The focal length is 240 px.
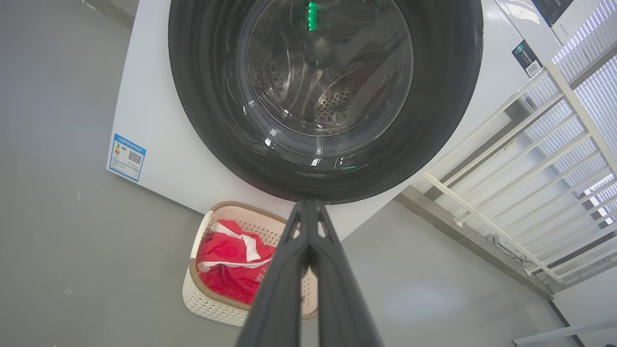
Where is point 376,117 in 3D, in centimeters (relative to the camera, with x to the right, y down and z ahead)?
(12.9, -13.5, 45.9)

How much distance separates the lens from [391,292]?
936 mm

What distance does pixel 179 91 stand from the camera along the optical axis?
1.337 feet

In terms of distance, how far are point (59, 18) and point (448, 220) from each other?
2.460 m

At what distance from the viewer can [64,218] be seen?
1.516 feet

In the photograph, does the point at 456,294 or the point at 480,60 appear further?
the point at 456,294

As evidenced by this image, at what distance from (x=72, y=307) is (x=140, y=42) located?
1.560ft

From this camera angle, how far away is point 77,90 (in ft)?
2.259

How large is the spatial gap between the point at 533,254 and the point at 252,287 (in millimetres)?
2632

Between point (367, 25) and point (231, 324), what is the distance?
61.8 cm

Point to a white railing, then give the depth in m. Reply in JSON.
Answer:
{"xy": [491, 227], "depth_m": 1.836}

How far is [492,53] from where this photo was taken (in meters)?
0.388

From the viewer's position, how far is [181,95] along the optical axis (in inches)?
16.17

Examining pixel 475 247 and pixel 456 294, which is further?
pixel 475 247

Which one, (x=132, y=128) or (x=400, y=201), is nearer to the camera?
(x=132, y=128)

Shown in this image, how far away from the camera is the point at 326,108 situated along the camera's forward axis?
18.98 inches

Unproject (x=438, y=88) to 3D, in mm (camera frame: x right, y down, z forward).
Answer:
(213, -164, 387)

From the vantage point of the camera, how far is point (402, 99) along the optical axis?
1.374 feet
